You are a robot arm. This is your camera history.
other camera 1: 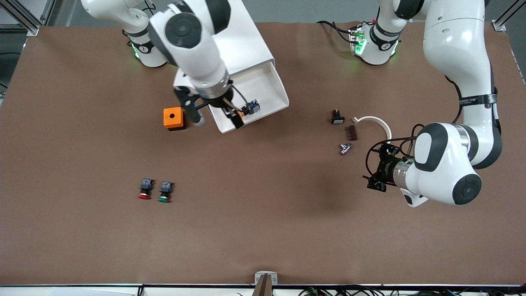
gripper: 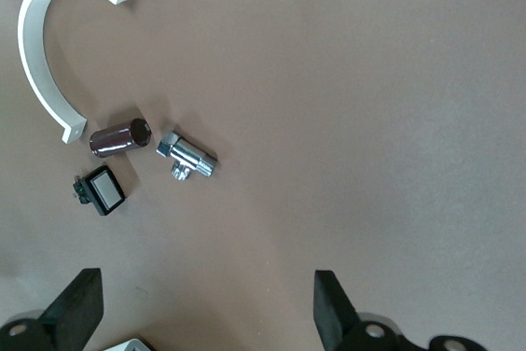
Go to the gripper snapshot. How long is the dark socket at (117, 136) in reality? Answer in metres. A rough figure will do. 0.07
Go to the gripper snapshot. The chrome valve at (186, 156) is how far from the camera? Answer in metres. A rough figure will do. 0.35
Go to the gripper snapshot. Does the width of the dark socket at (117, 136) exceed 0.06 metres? no
